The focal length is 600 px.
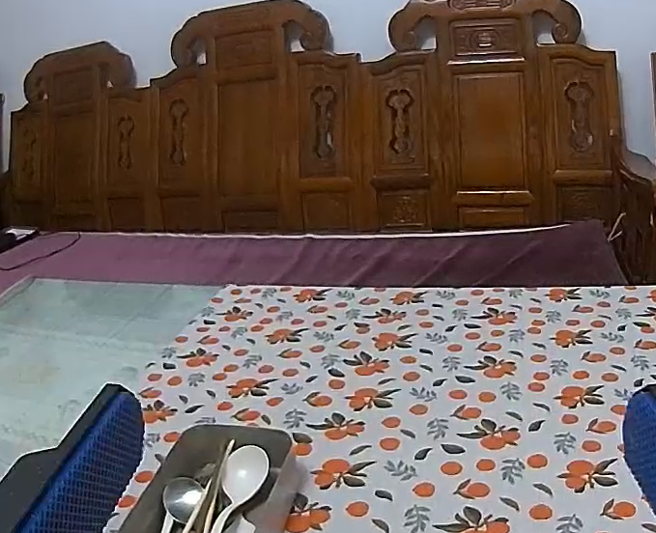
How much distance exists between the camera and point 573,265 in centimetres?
125.2

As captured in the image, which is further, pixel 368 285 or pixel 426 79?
pixel 426 79

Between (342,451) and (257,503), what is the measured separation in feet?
0.382

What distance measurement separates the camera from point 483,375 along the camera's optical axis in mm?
722

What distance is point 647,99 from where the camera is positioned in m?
1.409

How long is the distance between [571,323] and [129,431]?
0.798 m

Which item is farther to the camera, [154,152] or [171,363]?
[154,152]

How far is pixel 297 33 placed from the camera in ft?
5.436

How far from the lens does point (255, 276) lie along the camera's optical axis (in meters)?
1.427

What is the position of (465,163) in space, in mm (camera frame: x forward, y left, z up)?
(1544, -365, 274)

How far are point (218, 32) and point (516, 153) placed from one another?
0.963 meters

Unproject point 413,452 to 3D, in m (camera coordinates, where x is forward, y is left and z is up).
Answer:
(0.607, -0.088, -0.198)

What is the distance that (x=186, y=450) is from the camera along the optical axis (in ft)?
1.945

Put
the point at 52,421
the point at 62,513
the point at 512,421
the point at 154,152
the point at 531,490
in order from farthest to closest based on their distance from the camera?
the point at 154,152 > the point at 52,421 > the point at 512,421 > the point at 531,490 > the point at 62,513

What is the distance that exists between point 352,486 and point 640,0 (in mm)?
1449

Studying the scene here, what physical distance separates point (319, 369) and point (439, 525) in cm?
32.2

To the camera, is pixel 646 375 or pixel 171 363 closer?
pixel 646 375

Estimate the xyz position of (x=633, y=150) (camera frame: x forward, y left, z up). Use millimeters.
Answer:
(1468, -841, 316)

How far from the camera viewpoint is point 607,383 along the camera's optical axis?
2.160 feet

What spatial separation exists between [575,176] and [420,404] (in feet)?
3.319

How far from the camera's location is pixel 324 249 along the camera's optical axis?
154.3 cm

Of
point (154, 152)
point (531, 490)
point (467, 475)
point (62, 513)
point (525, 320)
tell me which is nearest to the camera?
point (62, 513)

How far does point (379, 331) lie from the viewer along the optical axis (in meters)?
0.868
